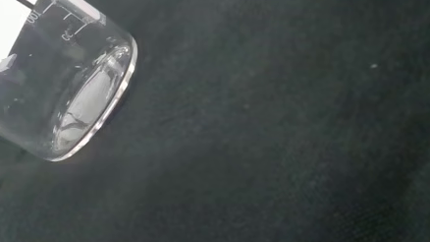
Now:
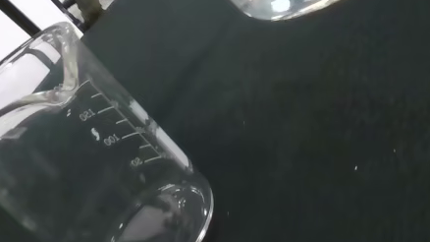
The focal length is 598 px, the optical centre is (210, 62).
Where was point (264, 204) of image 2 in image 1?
[175, 39]
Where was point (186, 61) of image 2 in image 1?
out of view
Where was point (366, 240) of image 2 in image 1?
[248, 34]
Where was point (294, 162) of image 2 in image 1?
out of view
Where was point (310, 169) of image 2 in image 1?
out of view
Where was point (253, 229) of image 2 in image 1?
[163, 64]
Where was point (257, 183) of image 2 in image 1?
[173, 24]
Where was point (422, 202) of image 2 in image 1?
out of view
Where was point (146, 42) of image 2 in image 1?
out of view
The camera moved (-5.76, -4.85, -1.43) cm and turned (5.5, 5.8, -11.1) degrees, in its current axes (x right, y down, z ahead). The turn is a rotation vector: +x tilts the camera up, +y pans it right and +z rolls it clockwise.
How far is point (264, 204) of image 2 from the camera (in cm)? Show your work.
Match in image 1: (175, 39)
Lens distortion: small
Without the rotation = (175, 39) rotated by (-5.5, -5.8, 11.1) degrees = (114, 84)
Parallax in x = 114 - 264 = -150 px
Pixels from centre = 114 - 210 = -96 px
Depth = (focal length * move right - pixels from centre * move ahead) / parallax = (598 * (-5.76) - (-96) * (-1.43)) / (-150) = (-3444.48 - 137.28) / (-150) = -3581.76 / (-150) = 23.9 cm
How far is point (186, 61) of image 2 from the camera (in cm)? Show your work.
Match in image 1: out of view, so can't triangulate
Depth by eye ≈ 39.5 cm
